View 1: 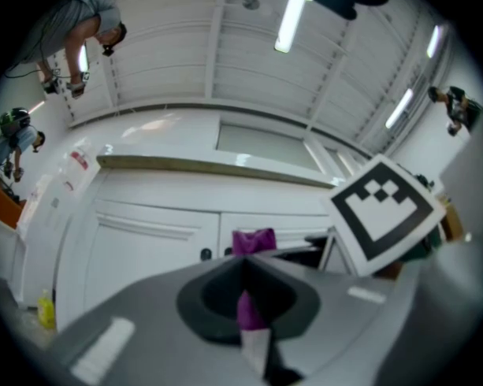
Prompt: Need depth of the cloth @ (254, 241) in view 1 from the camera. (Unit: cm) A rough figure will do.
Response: 15 cm

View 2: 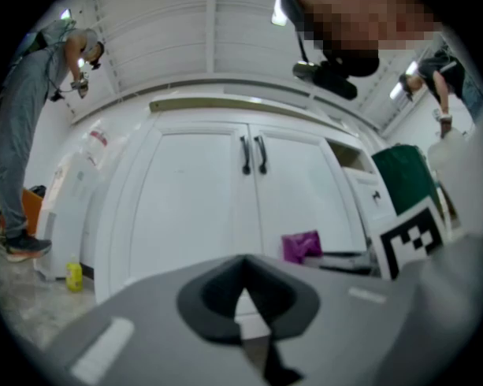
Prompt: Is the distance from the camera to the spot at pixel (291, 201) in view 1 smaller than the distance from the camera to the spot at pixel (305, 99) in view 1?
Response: yep

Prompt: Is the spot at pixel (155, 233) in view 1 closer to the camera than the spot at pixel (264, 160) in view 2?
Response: yep

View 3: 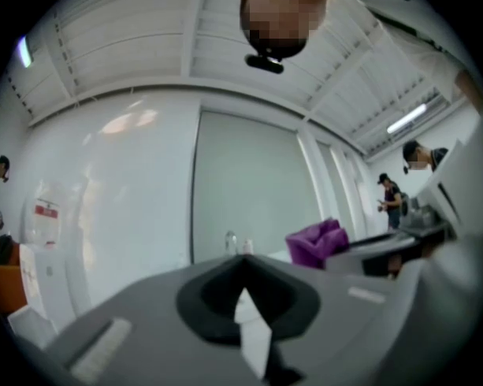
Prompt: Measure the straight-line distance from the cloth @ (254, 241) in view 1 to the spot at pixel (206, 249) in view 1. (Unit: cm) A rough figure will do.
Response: 8 cm

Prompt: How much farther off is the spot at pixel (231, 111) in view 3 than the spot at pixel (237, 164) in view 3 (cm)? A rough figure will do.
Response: 23 cm

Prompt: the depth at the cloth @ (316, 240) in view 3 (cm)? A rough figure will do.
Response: 11 cm

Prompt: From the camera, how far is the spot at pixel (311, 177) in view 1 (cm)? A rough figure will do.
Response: 30 cm

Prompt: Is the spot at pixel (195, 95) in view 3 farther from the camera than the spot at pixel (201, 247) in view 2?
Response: yep

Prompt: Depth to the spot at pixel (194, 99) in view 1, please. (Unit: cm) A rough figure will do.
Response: 155 cm

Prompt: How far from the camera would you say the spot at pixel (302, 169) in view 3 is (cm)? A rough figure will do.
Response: 158 cm

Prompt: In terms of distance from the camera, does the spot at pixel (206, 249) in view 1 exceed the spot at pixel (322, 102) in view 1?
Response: nope

